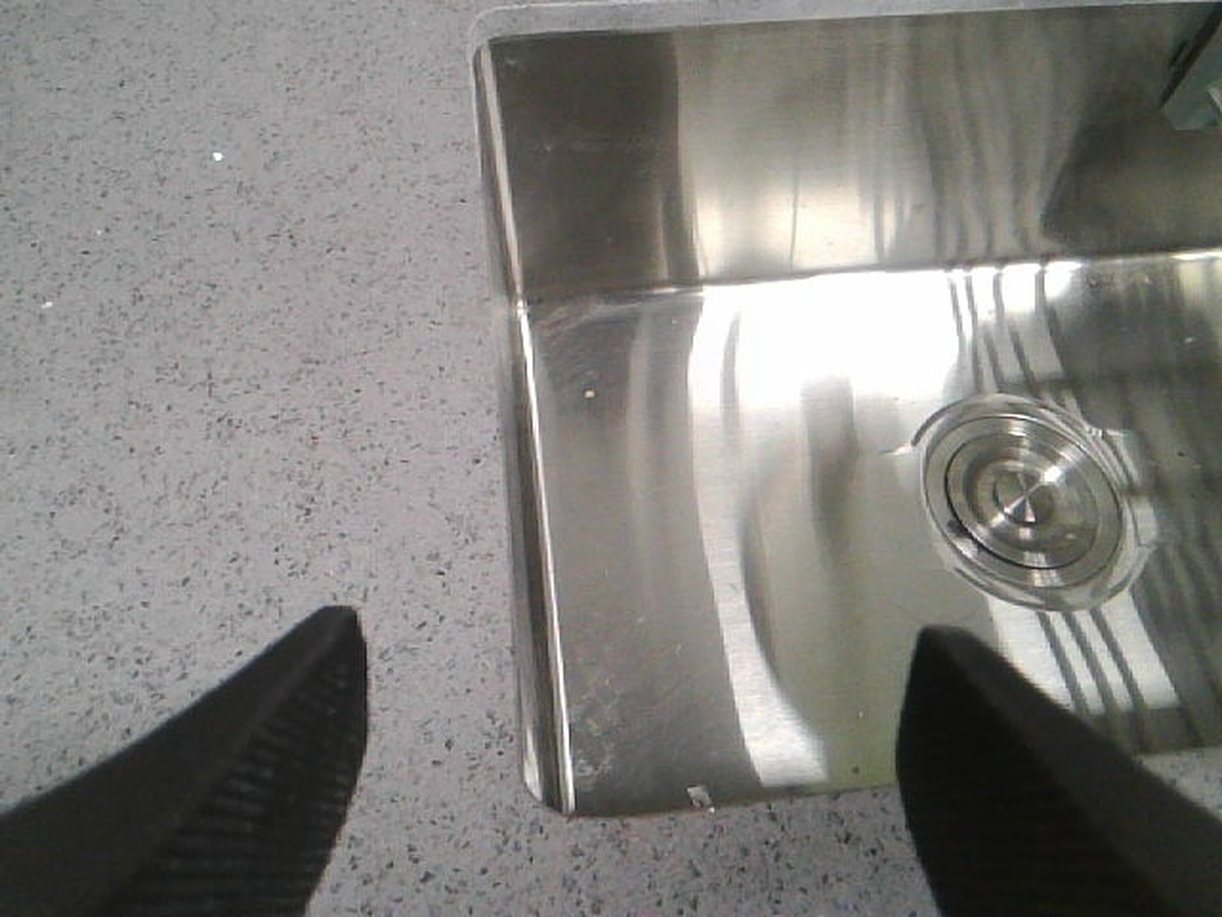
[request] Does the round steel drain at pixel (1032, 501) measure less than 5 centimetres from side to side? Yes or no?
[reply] no
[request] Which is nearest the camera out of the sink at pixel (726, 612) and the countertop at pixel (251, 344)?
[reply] the countertop
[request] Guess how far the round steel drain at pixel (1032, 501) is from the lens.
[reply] 53.6 centimetres
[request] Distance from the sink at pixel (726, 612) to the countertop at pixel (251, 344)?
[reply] 27.2 centimetres
